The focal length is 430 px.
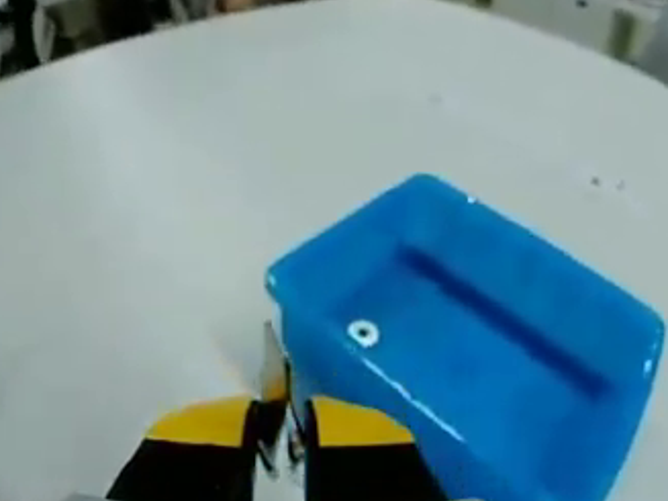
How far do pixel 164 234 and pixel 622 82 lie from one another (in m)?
0.772

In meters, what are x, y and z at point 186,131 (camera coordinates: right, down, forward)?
(-0.142, -0.113, 0.389)

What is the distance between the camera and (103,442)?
176 mm

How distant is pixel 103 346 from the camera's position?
0.706ft

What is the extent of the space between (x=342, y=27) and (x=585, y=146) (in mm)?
462

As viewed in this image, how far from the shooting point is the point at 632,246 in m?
0.303

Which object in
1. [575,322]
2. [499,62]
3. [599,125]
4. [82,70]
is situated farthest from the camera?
[499,62]

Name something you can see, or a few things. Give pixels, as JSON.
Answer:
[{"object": "single washer", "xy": [362, 330]}]

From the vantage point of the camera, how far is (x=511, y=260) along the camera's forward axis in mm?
238

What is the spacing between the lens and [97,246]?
0.270 m

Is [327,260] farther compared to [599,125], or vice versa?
[599,125]

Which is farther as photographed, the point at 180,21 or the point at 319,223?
the point at 180,21

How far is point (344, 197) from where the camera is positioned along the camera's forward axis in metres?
0.329

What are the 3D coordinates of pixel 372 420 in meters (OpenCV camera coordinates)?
(0.010, 0.040, 0.096)

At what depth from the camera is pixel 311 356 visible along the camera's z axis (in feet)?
0.634

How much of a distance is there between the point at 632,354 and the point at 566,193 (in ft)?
0.638

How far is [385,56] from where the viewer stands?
1.872ft

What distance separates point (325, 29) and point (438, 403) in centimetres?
63.7
